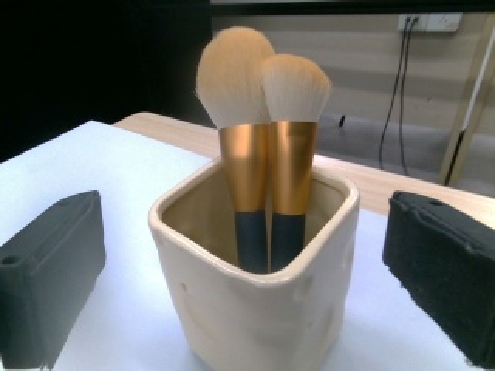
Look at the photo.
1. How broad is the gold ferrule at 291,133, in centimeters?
2.0 cm
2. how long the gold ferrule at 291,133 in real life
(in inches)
1.8 in
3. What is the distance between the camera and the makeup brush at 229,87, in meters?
0.168 m
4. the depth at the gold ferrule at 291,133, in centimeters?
16.1 cm
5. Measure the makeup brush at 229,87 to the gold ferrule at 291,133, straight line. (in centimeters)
3.9 cm
